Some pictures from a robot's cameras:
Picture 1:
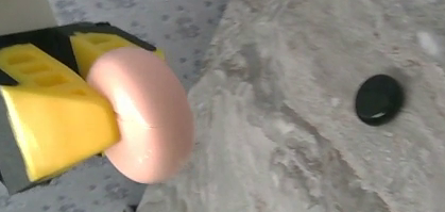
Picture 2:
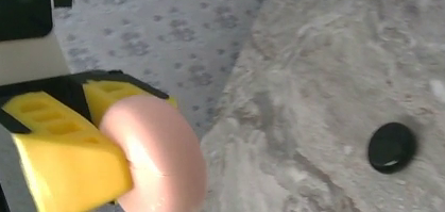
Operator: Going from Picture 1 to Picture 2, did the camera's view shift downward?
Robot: no
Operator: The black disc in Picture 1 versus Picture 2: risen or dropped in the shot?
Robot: risen
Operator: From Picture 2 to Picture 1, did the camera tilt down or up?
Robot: down
